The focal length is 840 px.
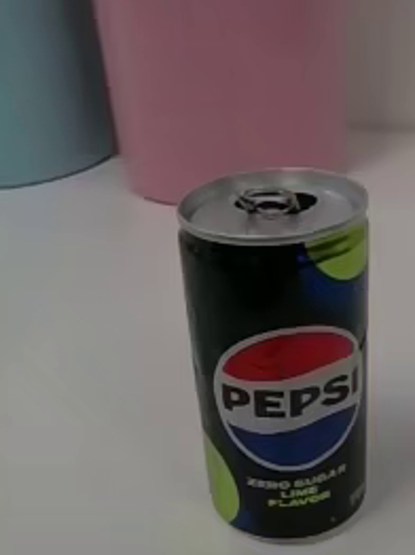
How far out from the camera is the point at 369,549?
247mm

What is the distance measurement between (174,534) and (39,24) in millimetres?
404

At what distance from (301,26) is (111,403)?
0.266 m

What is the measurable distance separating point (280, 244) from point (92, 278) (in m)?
0.251

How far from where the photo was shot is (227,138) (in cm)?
51.2

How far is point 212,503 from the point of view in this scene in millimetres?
273

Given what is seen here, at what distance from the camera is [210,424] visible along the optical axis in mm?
249

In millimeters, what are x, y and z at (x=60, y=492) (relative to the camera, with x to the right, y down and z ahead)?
(-52, 76, 288)

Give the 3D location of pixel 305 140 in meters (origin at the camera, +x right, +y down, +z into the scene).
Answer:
(0.060, -0.081, 0.528)

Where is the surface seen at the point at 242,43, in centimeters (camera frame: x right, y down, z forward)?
(2.0, -12.7, 49.0)

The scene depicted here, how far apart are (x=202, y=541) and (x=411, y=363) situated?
0.432ft

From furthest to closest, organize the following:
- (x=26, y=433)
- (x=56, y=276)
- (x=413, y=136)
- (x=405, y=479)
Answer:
(x=413, y=136)
(x=56, y=276)
(x=26, y=433)
(x=405, y=479)

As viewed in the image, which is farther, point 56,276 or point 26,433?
point 56,276

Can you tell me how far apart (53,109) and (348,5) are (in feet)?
0.712

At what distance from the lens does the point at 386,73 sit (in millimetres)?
629

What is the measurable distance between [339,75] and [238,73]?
0.261ft

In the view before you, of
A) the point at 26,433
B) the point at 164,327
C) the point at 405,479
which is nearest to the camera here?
the point at 405,479

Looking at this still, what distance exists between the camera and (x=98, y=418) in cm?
32.9

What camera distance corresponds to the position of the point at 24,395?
0.349m

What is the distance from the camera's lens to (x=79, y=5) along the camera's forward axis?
590 millimetres

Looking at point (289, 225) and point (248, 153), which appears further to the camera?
point (248, 153)

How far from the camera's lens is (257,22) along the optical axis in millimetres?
487
